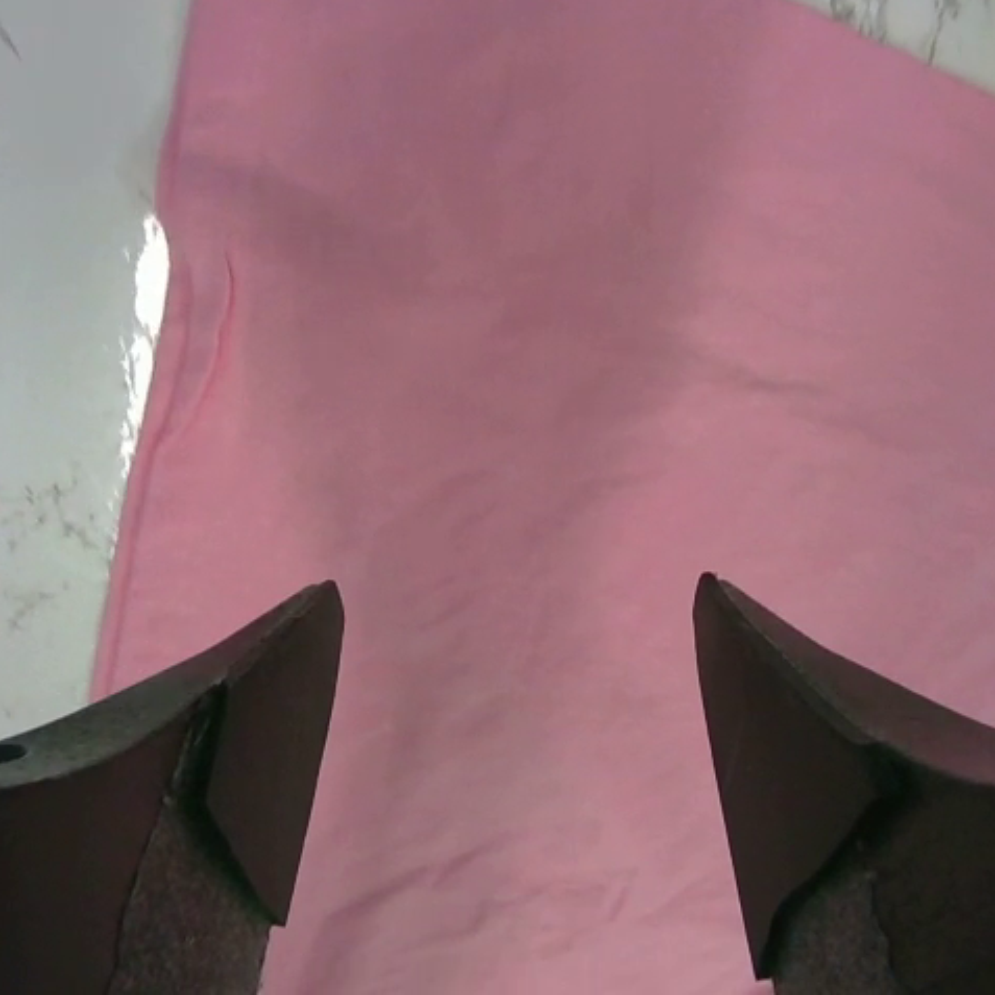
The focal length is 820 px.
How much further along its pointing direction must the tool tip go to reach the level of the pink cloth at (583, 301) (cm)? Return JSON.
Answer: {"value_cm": 14.3}
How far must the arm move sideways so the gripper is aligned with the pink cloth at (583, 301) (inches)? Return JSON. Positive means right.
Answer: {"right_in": 0.9}
